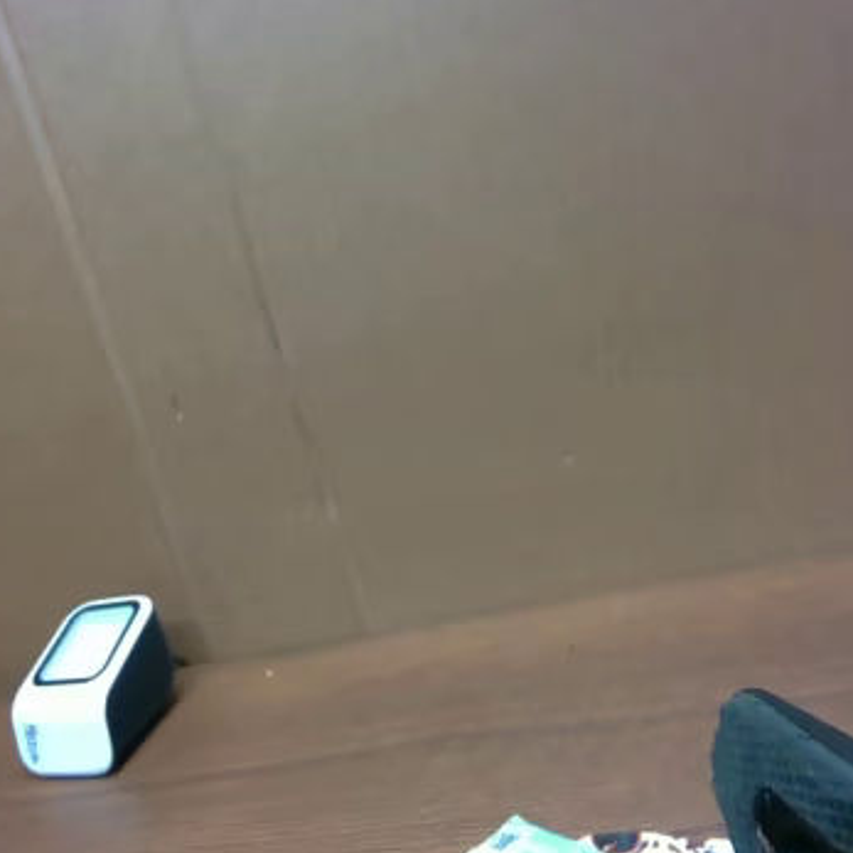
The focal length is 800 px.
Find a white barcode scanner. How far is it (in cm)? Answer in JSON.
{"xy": [92, 696], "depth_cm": 57.3}
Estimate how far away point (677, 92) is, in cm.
52.6
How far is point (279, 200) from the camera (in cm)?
59.9
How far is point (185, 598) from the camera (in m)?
0.712
